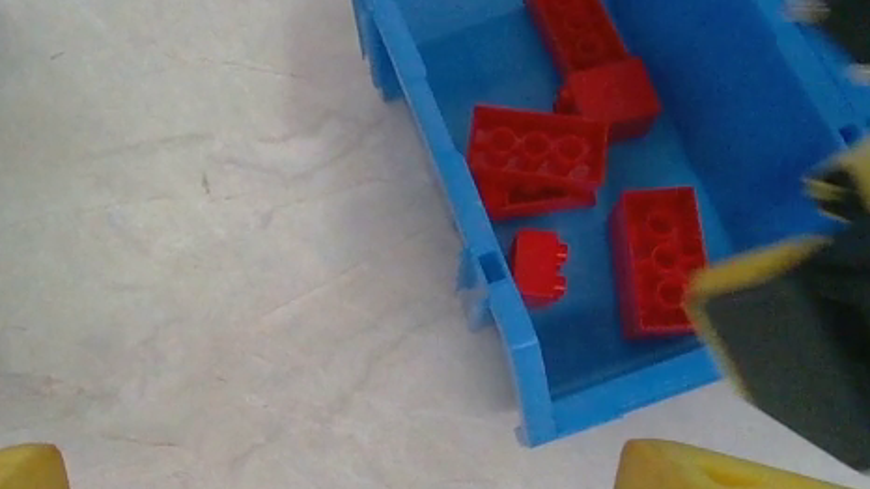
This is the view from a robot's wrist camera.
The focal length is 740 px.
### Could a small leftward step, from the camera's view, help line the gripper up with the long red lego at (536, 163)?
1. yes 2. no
2

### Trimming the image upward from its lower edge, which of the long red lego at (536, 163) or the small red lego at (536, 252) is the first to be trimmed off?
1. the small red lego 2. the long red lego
1

